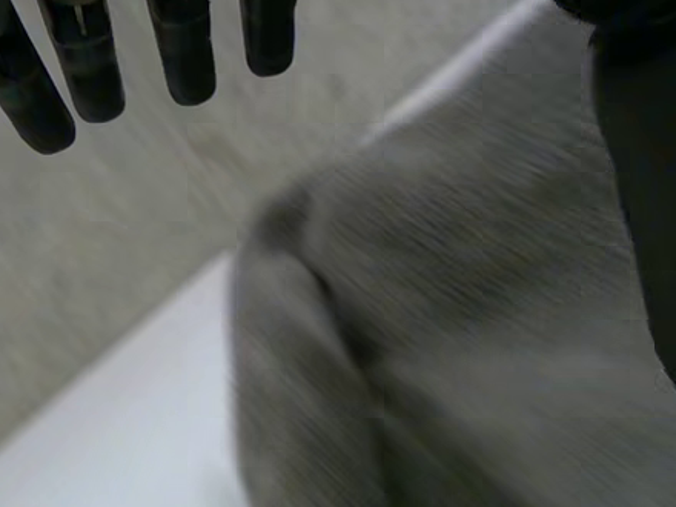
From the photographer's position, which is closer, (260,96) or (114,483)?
(114,483)

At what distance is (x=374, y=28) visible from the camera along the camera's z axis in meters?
0.81

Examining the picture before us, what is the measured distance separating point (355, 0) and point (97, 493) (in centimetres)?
65.4

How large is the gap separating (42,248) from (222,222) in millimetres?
208

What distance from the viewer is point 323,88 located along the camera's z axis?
2.577 ft

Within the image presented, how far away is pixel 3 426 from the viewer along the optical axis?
0.63m

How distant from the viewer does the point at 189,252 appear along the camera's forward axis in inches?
28.26

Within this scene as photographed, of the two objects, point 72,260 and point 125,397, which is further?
point 72,260

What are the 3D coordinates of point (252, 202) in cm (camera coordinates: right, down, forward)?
(-10.7, -6.3, 75.2)

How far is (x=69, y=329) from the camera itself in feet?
2.15

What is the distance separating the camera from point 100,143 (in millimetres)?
656

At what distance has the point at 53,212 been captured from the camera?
63.7 cm

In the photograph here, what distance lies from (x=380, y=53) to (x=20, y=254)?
0.51m

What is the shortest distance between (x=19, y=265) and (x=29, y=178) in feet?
0.31

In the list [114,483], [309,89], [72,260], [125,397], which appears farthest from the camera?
[309,89]

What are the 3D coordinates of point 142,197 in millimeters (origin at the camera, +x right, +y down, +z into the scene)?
(-225, -65, 684)

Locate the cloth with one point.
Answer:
(486,389)

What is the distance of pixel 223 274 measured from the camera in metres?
0.68
